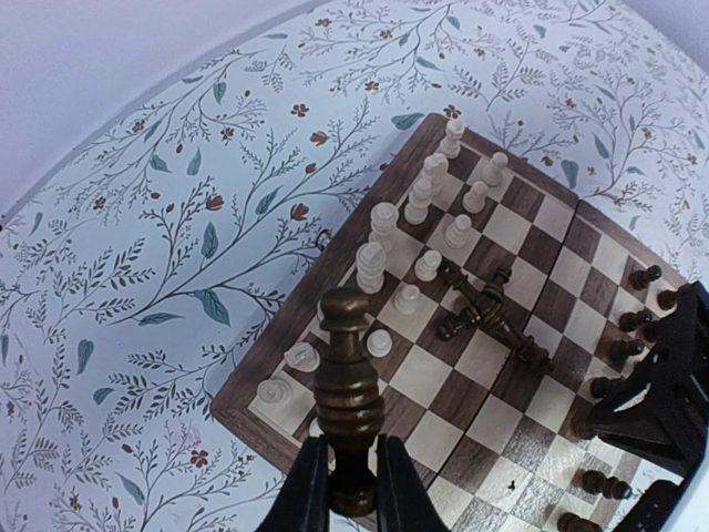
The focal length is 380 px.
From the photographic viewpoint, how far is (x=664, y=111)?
33.8 cm

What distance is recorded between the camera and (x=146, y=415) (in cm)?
24.2

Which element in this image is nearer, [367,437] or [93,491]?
[367,437]

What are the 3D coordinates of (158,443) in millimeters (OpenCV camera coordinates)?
(-144, 136, 234)

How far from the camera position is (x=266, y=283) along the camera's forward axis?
0.903ft

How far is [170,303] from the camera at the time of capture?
0.27 meters

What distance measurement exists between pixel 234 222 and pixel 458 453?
0.24 metres

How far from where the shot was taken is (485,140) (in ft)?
0.94

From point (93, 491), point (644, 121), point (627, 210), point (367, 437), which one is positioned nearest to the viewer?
point (367, 437)

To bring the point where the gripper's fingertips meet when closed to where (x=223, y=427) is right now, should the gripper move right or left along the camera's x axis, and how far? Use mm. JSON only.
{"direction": "left", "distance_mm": 91}

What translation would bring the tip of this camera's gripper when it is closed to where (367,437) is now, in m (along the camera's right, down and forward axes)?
(0.003, -0.011, -0.013)

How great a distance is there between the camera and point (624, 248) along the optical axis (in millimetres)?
250

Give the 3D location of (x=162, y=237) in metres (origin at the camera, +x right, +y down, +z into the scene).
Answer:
(-0.159, -0.019, 0.291)

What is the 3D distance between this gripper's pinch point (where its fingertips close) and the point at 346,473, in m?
0.01

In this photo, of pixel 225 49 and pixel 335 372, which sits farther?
pixel 225 49

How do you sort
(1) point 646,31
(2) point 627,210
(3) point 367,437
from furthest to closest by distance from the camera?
1. (1) point 646,31
2. (2) point 627,210
3. (3) point 367,437

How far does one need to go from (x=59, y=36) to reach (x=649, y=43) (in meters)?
0.77

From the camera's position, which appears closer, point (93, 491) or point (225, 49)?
point (93, 491)

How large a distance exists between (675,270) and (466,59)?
295mm

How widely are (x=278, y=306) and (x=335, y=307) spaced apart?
19.4cm

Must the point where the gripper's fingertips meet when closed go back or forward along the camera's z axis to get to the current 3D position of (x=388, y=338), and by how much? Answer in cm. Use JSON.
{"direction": "forward", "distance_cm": 13.4}

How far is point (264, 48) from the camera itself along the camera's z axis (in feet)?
1.20

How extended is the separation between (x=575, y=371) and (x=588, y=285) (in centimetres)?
6.5

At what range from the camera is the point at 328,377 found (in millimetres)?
83

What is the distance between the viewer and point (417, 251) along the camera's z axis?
0.834 ft

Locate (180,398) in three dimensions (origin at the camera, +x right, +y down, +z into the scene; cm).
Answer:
(-12.6, 10.1, 24.7)

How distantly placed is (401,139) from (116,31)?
31.4 centimetres
